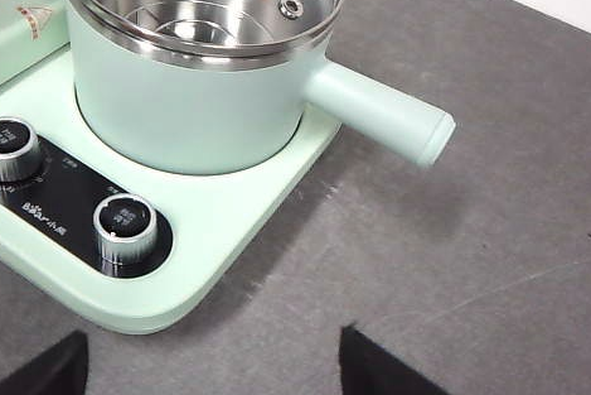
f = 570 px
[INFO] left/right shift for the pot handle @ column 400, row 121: Right by 9.9 cm
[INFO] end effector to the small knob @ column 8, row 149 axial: 19.8 cm
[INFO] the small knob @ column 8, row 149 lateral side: Left
